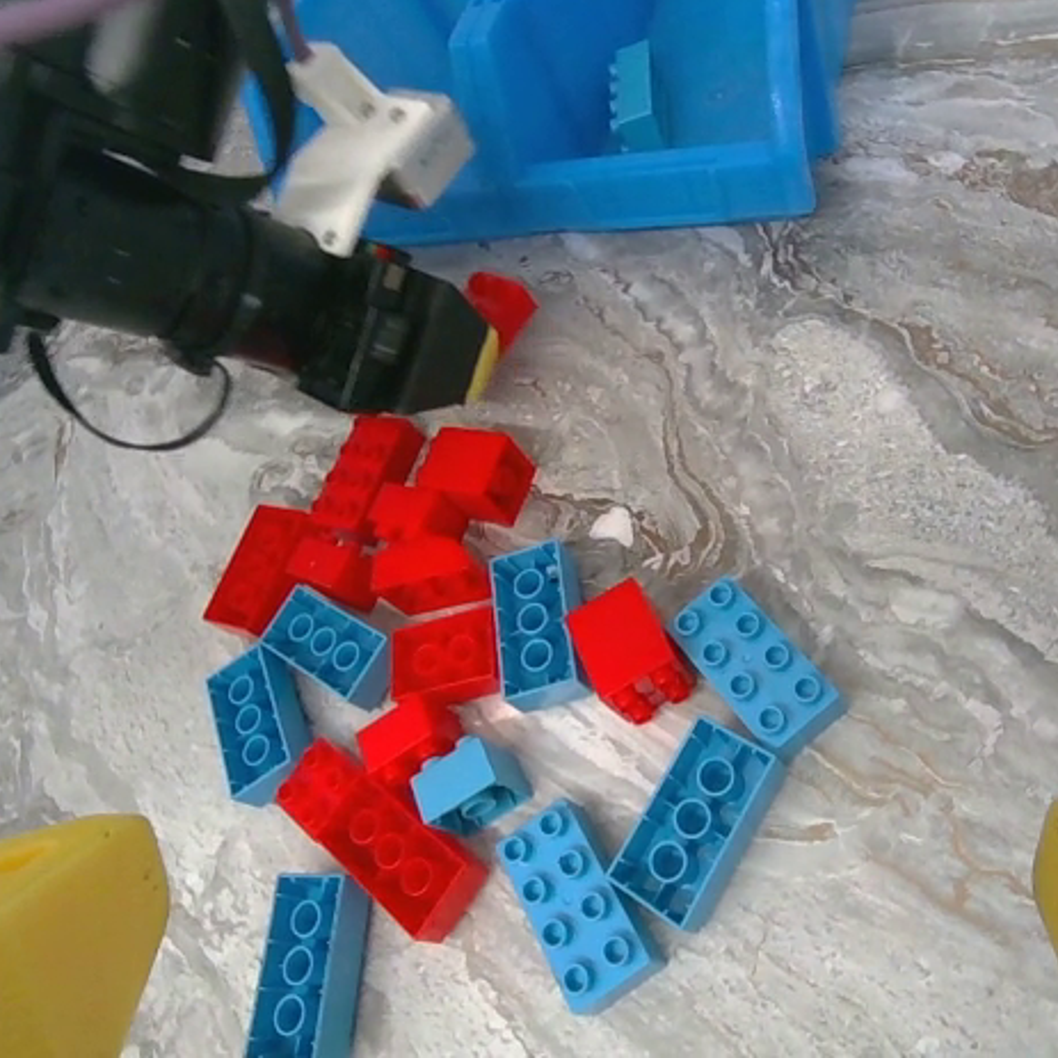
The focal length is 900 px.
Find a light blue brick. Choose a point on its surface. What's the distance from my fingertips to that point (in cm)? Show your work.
Where the fingertips would meet: pixel (600, 848), depth ≈ 9.3 cm
Light blue brick: pixel (686, 846), depth ≈ 30.1 cm
Forward = object depth − fingertip depth = 30.1 − 9.3 = 20.8 cm
Right of the fingertips ≈ 3.1 cm
Down from the fingertips ≈ 7.8 cm
Distance = √(forward² + right² + down²) = √(20.8² + 3.1² + 7.8²) = 22.4 cm
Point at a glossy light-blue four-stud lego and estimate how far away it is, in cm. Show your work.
Pixel: (309, 976)
Opposite edges: (263, 961), (360, 975)
Apparent size = √((360 − 263)² + (975 − 961)²) = 98 px
Actual size ≈ 3.7 cm
Distance = focal length × actual size ÷ apparent size = 900 × 3.7 ÷ 98 = 34.0 cm
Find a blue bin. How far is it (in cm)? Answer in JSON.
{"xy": [533, 42], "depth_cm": 44.0}
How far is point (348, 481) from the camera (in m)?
0.439
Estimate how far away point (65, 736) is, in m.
0.458
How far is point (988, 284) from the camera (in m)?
0.378
